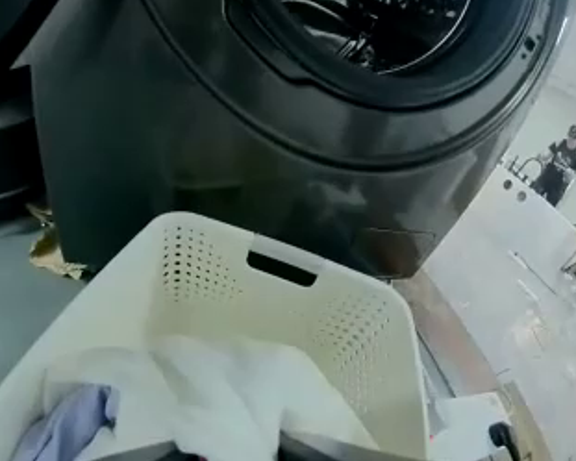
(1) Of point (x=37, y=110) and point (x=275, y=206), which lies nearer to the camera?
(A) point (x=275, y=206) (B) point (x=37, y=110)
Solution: (B)
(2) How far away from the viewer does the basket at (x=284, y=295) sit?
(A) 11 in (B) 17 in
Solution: (A)
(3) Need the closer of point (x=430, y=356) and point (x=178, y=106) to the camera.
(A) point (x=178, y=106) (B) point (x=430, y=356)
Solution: (A)
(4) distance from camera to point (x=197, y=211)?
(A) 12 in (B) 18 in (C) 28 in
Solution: (A)
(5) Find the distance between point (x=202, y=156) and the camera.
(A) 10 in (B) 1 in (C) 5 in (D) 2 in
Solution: (A)
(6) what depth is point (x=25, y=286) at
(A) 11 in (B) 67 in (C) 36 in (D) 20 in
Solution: (A)
